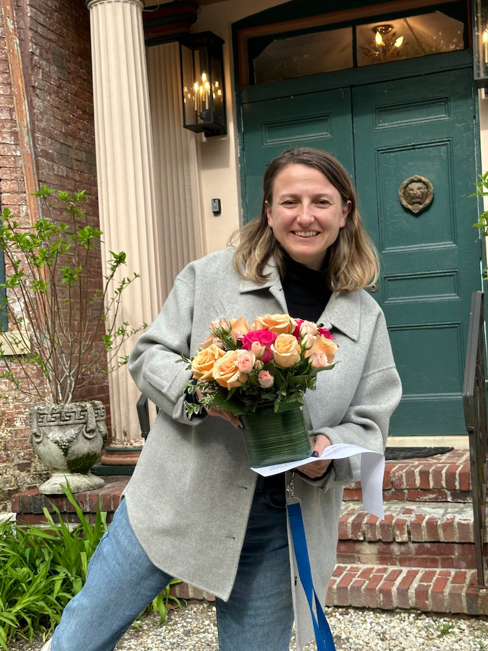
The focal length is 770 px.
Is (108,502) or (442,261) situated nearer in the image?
(108,502)

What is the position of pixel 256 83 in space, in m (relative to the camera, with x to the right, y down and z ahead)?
(0.10, -1.99, 6.33)

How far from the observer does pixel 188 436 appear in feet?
6.79

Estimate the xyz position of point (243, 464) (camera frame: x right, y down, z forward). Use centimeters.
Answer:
(0, 37, 204)

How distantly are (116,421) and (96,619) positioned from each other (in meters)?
3.38

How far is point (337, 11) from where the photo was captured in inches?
238

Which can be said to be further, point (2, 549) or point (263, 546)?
point (2, 549)

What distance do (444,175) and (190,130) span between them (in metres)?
2.06

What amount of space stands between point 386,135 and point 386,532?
315 cm

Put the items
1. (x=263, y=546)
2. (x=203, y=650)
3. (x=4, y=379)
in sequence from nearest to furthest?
(x=263, y=546) < (x=203, y=650) < (x=4, y=379)

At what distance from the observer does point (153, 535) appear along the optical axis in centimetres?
203

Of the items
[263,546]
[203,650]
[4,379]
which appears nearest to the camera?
[263,546]

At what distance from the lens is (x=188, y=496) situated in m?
2.02

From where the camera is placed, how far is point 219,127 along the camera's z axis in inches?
244

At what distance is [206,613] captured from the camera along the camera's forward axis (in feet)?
13.5

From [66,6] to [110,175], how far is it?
5.76 feet

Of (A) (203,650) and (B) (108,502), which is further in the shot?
(B) (108,502)

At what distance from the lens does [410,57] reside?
19.2 ft

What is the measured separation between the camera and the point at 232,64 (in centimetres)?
627

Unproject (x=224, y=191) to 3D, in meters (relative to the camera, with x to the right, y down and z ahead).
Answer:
(-0.16, -1.11, 6.36)

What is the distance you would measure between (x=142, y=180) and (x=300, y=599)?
3820 millimetres

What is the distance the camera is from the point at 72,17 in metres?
6.14

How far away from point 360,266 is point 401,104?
13.1 feet
